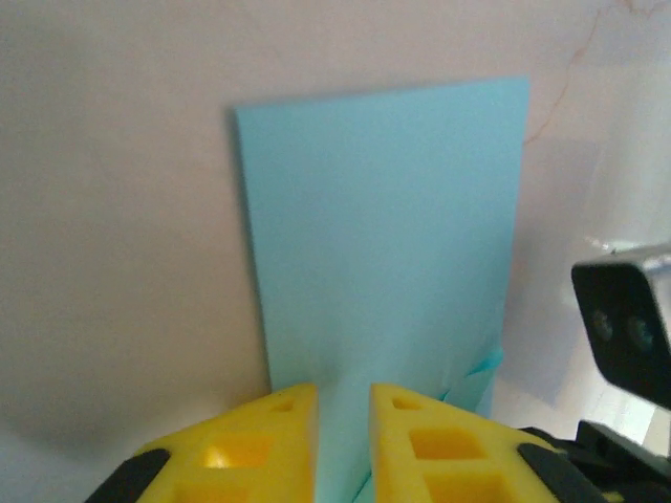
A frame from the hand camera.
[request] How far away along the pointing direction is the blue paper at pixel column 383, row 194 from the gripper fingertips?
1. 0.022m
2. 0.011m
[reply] 1
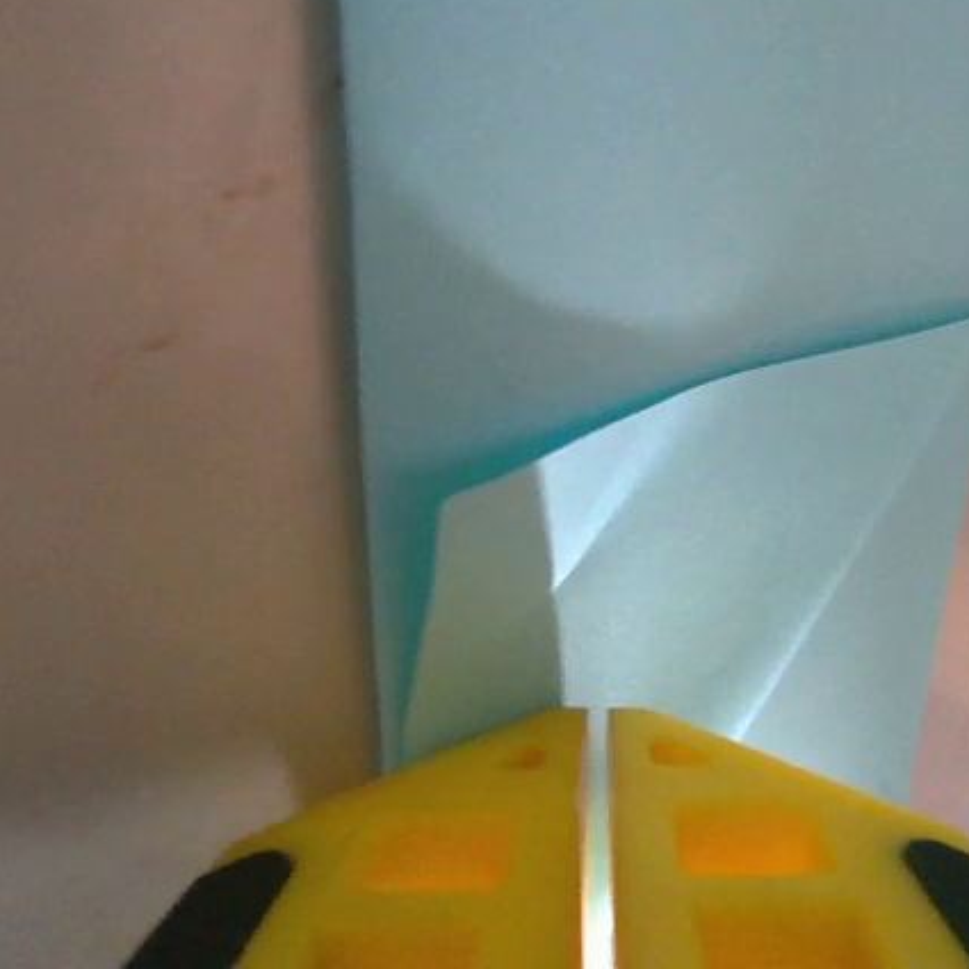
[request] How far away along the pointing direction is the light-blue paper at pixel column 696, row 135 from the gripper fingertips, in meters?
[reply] 0.016m
